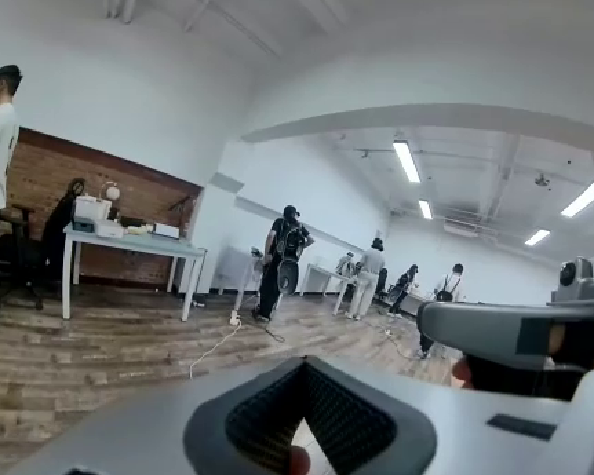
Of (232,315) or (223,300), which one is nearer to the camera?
(232,315)

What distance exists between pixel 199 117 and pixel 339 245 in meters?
3.811

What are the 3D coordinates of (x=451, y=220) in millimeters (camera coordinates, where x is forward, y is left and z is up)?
(4985, -4278, 543)

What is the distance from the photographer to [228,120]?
2.337 meters

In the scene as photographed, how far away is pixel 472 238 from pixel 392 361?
4586mm

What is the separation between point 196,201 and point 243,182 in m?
0.632

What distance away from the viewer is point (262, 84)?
2.226m

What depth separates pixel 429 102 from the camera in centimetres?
96.2

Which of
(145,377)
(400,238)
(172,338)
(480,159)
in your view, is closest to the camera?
(145,377)

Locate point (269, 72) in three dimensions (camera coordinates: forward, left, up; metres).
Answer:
(2.185, 0.338, 2.012)

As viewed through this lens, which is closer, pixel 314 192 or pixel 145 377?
pixel 145 377

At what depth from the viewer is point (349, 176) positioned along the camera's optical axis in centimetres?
438.7

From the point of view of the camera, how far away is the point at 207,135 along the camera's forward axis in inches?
87.67

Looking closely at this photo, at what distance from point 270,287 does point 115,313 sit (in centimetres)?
177.5

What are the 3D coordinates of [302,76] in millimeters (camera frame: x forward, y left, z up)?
(1733, -44, 1538)

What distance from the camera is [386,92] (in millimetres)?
1146

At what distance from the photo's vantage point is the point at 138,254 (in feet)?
6.936

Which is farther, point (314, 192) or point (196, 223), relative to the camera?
point (314, 192)

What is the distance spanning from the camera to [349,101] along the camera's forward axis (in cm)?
133.1

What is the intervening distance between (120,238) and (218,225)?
1.284 meters

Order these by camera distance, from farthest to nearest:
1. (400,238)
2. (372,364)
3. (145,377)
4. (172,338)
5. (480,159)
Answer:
(400,238) > (480,159) > (372,364) > (172,338) > (145,377)

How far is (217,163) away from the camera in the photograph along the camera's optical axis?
7.930ft

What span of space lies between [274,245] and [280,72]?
6.668ft
